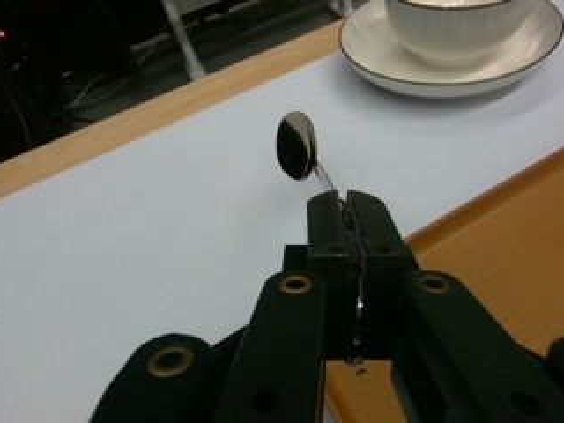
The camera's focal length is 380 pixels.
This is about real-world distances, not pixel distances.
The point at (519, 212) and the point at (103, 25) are 63.1 in apart.
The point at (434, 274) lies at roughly 3.0 in from the camera.
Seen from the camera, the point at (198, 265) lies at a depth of 10.0 in.
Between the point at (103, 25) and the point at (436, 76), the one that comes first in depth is the point at (436, 76).
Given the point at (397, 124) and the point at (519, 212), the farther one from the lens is the point at (397, 124).
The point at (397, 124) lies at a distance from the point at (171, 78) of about 65.3 in.
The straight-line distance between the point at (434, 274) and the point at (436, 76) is 11.2 in.
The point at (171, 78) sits 69.1 in from the camera.
